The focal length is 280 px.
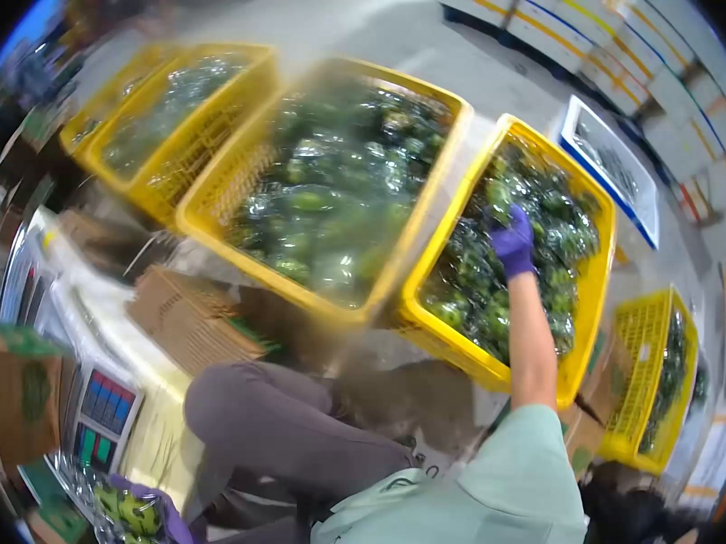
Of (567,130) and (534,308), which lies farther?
(567,130)

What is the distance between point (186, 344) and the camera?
1.405 ft

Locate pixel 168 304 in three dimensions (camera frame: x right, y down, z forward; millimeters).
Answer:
(-375, 61, 443)

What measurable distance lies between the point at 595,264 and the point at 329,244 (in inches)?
25.51

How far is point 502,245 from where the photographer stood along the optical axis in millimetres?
472

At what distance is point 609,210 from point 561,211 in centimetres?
15.9

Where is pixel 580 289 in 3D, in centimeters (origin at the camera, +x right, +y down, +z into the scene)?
(52.0, 3.9, 51.7)

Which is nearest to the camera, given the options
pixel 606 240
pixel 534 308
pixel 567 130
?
pixel 534 308

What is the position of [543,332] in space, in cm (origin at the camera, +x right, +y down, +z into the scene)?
(26.0, 8.6, 33.3)

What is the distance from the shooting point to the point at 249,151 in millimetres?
560

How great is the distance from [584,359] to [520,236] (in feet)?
0.96

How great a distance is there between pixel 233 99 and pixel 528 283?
0.82 metres

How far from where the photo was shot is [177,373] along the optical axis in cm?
37.9

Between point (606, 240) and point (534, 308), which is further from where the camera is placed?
point (606, 240)

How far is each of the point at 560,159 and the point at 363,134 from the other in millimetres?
540

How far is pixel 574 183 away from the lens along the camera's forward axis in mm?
579

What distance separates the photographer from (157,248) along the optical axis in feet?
2.24

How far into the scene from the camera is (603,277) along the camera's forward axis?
0.48m

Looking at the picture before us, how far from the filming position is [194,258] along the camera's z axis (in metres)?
0.71

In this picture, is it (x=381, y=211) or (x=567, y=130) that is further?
(x=567, y=130)

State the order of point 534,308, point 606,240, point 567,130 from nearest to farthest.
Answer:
point 534,308 → point 606,240 → point 567,130

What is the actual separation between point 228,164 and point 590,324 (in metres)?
0.85

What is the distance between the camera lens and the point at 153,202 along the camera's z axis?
0.52 m
